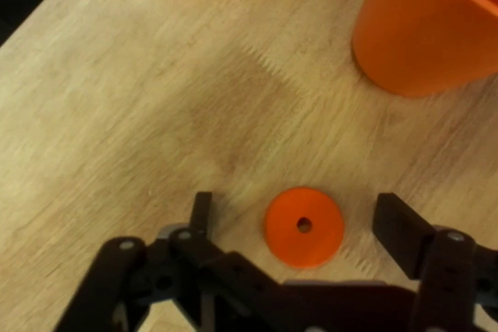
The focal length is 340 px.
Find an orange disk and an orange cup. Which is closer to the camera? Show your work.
Orange disk: pixel (286, 230), depth ≈ 15.5 cm
Orange cup: pixel (434, 45), depth ≈ 11.3 cm
Comparison: 11.3 < 15.5
Closer: orange cup
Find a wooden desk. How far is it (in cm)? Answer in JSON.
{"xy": [94, 162], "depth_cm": 16.9}
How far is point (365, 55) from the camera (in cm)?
15.7
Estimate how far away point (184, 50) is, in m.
0.175
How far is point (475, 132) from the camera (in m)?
0.168
